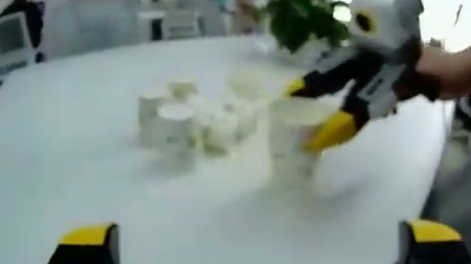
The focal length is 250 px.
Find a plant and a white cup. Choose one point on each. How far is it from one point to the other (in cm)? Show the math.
Plant: pixel (300, 15), depth ≈ 73.6 cm
White cup: pixel (294, 119), depth ≈ 23.3 cm
Gap in the image plane ≈ 35.8 cm
Depth gap = 73.6 - 23.3 = 50.3 cm
Distance = √(gap in the image plane² + depth gap²) = √(35.8² + 50.3²) = 61.7 cm
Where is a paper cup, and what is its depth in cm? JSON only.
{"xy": [151, 99], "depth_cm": 32.9}
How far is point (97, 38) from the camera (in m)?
0.933
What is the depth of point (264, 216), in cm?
27.1
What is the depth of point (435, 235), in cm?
7.6
